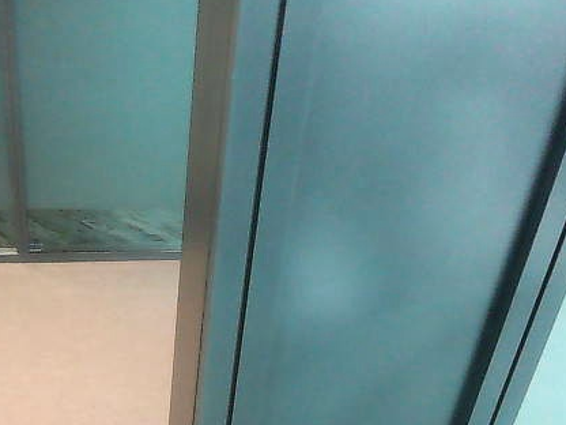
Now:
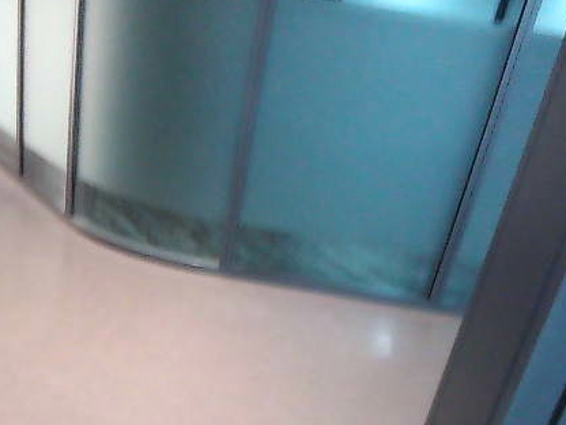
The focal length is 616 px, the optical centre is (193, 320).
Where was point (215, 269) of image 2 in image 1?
[14, 255]
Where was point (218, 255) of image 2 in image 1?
[14, 241]
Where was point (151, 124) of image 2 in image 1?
out of view
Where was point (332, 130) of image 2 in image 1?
[98, 103]
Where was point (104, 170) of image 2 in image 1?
out of view
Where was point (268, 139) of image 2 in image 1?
[38, 120]
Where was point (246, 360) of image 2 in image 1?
[62, 343]
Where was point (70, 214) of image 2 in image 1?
out of view
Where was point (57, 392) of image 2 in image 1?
out of view
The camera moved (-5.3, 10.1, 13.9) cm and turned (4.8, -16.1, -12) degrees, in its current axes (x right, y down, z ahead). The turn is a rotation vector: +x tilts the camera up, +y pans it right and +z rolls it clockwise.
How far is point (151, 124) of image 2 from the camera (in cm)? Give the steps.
Same point in image 1: out of view, so can't triangulate
Depth by eye ≈ 276.3 cm
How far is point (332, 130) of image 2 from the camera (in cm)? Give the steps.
Same point in image 1: (98, 103)
Lens distortion: small
Corrected for the turn = (98, 103) rotated by (-4.8, 16.1, 12) degrees = (312, 162)
Disparity in y = 162 - 130 = 32 px
Pixels from centre = 162 - 320 = -158 px
Depth = (focal length · move down - pixels from centre · move ahead) / disparity = (616 · 10.1 - (-158) · 13.9) / 32 = (6221.6 - (-2196.2)) / 32 = 8417.8 / 32 = 263.1 cm
